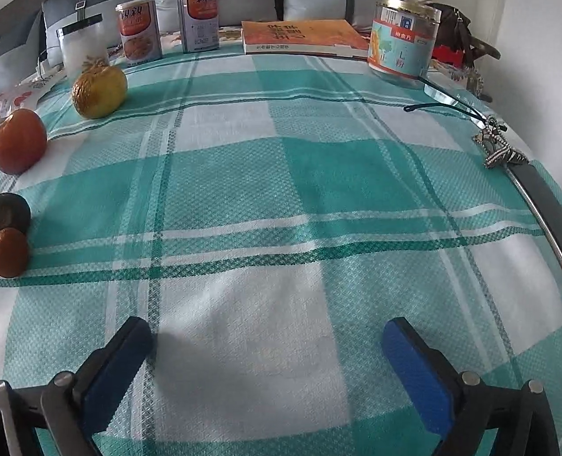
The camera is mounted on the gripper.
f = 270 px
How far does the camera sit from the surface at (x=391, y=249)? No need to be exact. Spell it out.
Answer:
fourteen centimetres
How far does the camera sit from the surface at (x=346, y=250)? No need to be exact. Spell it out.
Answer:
fourteen centimetres
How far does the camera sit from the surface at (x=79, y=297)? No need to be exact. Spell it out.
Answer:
eleven centimetres
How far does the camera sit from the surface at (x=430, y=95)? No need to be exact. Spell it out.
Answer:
thirty centimetres
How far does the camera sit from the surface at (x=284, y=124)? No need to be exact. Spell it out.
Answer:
twenty-one centimetres
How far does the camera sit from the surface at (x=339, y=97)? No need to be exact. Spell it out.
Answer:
twenty-five centimetres
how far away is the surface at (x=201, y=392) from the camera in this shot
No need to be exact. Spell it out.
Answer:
nine centimetres
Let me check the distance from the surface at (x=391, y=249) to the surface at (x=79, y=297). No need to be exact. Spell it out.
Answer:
seventeen centimetres
